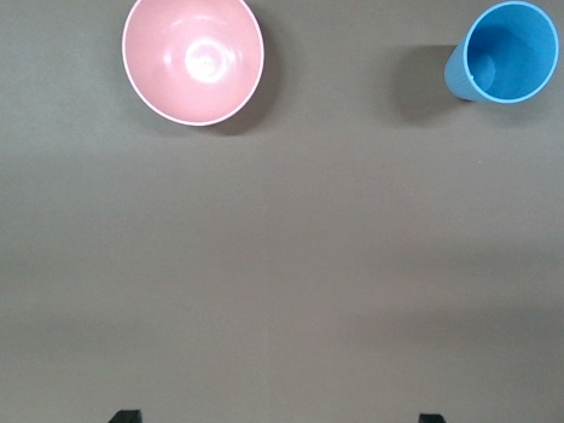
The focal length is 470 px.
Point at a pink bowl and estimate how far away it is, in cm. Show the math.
Position in the image: (193, 46)
Edges: (128, 18), (258, 82)
Size in pixels = √((258 − 128)² + (82 − 18)²) = 145 px
Actual size ≈ 13.5 cm
Depth = focal length × actual size / size in pixels = 470 × 13.5 / 145 = 43.8 cm
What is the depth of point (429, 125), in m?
0.51
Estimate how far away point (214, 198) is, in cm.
52.7
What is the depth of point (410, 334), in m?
0.56
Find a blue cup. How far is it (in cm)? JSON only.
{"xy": [504, 61], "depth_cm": 47.9}
